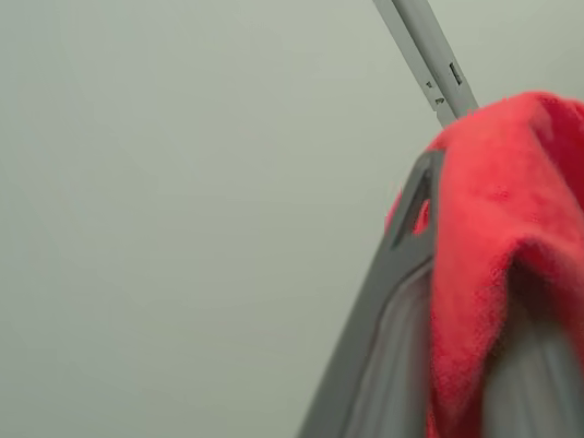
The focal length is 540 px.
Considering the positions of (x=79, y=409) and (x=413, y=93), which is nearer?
(x=79, y=409)

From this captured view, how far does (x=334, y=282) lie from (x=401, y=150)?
20.7 cm

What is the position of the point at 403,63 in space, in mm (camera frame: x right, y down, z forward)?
(156, -222, 734)

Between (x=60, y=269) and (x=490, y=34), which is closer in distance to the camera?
(x=60, y=269)

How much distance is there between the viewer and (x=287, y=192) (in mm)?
679

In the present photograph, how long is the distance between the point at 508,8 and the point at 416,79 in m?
0.230

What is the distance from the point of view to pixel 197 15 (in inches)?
23.83

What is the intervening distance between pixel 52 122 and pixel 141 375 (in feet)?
0.894

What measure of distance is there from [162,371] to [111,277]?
0.118m

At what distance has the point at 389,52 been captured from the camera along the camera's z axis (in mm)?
723

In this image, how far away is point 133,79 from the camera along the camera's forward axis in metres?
0.587

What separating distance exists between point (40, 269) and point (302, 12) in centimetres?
39.6

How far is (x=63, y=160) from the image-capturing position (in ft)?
1.868

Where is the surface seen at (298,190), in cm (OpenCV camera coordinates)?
(1.1, -3.6, 68.5)

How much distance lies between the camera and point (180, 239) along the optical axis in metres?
0.631

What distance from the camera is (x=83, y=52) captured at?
56.2cm

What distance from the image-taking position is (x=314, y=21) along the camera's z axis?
67.0cm

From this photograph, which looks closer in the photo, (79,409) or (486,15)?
(79,409)

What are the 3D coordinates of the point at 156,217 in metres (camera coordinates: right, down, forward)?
(-0.136, -0.003, 0.617)

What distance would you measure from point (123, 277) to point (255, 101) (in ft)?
0.781

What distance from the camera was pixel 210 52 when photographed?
617mm
